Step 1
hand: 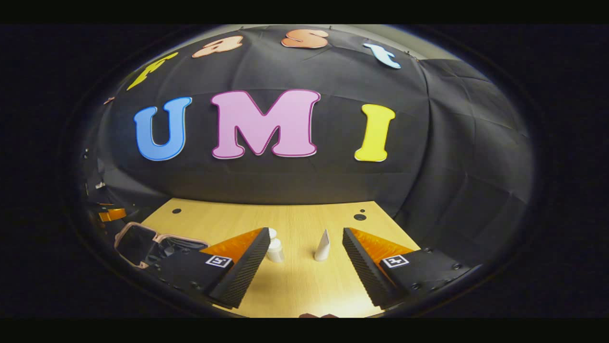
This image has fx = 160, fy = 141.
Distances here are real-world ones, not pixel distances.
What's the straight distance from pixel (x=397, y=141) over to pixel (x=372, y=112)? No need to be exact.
22 cm
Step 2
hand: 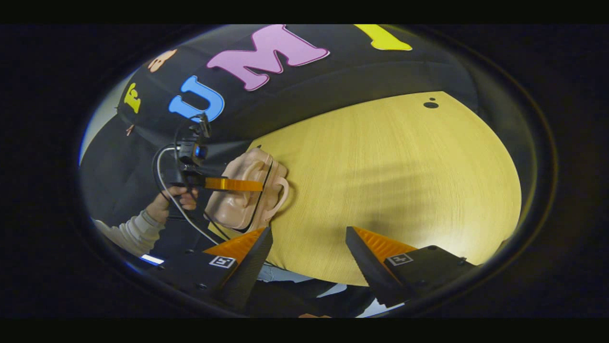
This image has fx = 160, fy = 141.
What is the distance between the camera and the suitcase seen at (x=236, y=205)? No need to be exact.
35 cm
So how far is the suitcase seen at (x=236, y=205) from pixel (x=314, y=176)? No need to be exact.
24 cm
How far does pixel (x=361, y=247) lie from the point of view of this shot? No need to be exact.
11 cm
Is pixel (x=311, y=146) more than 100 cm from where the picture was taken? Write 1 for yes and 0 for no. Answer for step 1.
0
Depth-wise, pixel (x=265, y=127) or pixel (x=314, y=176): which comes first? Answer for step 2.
pixel (x=314, y=176)
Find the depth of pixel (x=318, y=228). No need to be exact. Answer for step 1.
54 cm
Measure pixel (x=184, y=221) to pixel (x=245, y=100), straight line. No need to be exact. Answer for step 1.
61 cm
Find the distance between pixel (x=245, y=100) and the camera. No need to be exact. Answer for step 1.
42 cm
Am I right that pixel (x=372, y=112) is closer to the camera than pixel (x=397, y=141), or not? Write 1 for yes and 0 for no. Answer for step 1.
1
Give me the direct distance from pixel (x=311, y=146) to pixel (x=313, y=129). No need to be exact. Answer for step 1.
7 cm
